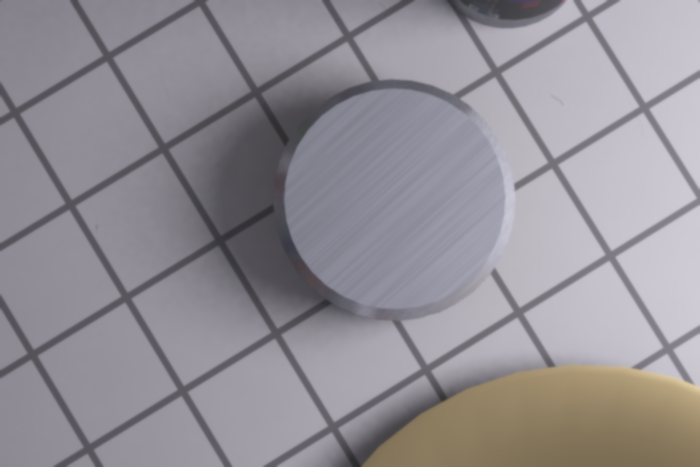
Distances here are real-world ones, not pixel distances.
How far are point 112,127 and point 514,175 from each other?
152mm

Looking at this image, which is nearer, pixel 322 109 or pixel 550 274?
pixel 322 109

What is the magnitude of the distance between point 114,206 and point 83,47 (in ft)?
0.200

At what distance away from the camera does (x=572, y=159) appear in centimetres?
48.3

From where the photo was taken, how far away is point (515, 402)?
464 mm

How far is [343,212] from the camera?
44.6 cm

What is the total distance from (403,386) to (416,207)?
7.3 centimetres

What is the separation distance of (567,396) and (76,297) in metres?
0.185

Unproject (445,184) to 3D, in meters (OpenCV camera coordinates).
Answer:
(0.033, -0.017, 0.447)

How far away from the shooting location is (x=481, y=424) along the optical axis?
1.522ft

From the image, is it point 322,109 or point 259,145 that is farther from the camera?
point 259,145

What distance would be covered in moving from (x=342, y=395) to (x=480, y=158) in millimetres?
103

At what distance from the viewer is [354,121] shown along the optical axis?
0.448 metres

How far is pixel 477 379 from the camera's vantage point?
0.478 m

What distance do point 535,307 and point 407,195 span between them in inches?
2.85

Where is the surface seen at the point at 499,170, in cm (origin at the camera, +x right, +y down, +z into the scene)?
(5.2, -2.2, 44.7)

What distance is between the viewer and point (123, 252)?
479 millimetres

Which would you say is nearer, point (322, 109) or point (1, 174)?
point (322, 109)

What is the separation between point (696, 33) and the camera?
1.594 ft

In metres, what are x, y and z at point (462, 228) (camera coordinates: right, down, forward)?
(0.039, -0.002, 0.446)

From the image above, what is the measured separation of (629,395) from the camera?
1.523 feet
